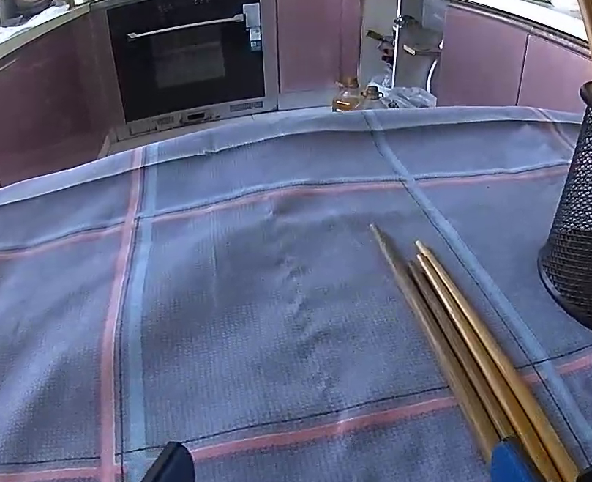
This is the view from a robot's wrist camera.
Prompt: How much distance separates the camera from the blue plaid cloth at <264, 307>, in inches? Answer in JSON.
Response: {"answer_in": 7.4}

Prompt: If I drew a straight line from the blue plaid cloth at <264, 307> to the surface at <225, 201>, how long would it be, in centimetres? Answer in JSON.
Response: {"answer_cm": 8.8}

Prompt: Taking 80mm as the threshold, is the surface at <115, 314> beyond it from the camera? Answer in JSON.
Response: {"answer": true}

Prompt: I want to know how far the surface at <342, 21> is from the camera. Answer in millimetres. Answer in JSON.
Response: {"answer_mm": 2133}

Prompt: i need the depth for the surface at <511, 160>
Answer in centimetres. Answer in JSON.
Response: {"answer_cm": 29.8}

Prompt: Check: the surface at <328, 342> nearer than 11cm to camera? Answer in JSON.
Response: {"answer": false}

